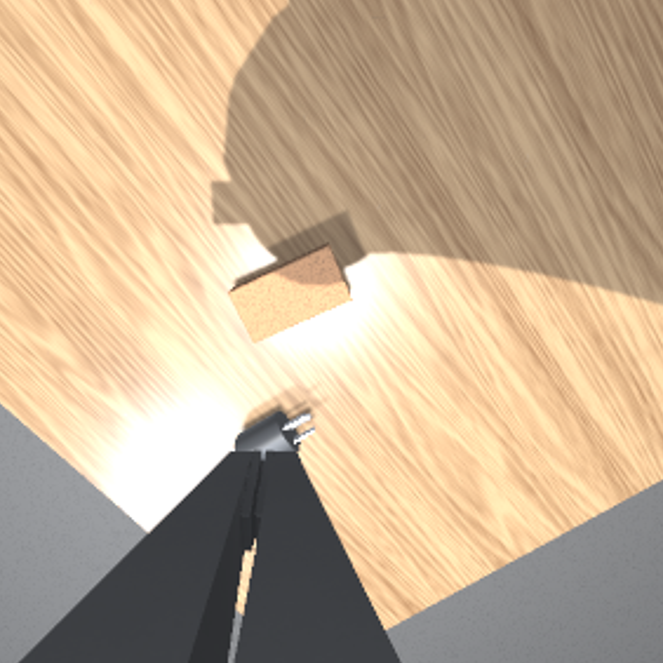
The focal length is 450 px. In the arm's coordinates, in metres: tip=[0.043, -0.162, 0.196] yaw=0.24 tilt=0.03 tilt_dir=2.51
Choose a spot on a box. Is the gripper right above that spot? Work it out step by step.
Box: pixel (290, 292)
Going straight down, the gripper lands at: (299, 303)
Gap right in the image: about -0.005 m
Gap up in the image: about 0.007 m
Image right, in the arm's axes = (cos(yaw), sin(yaw)) = (cos(0.24), sin(0.24)) = (0.971, 0.238)
Image up, in the arm's axes = (-sin(yaw), cos(yaw)) = (-0.238, 0.971)
Move = gap right * image right + gap up * image up = -0.005 * (0.971, 0.238) + 0.007 * (-0.238, 0.971) = (-0.007, 0.006) m
Target = tip + move = (0.043, -0.162) + (-0.007, 0.006) = (0.036, -0.156) m
Length of the move = sqrt((-0.007)^2 + 0.006^2) = 0.009 m
Lined up (within 0.02 m)? 0.009 < 0.02, so yes
